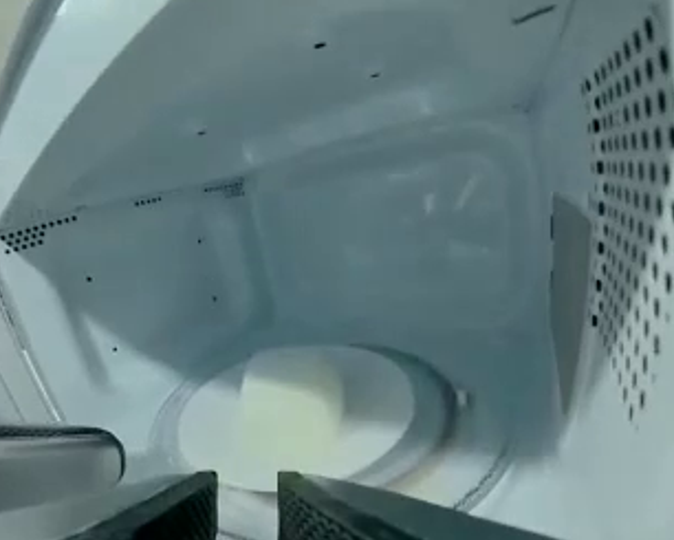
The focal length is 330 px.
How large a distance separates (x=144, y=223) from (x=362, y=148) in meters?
0.20

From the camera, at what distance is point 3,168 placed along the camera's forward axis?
9.5cm

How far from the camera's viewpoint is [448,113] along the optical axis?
234 millimetres

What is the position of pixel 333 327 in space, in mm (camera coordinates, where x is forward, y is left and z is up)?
(358, 2, -61)

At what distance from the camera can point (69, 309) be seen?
0.19m

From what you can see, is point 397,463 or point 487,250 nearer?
point 397,463

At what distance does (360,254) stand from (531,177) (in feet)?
0.52

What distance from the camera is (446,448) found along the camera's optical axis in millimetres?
167

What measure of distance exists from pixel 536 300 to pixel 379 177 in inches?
6.30

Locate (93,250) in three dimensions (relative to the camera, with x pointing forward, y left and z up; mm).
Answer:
(209, 181, 20)

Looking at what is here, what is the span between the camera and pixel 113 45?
2.06 inches

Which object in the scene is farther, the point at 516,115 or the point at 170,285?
the point at 170,285

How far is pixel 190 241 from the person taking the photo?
308mm

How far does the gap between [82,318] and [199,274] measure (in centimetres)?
13.3

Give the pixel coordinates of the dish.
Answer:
(316, 408)

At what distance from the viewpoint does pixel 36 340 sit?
0.16 m

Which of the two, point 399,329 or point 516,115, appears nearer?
point 516,115

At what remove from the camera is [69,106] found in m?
0.06
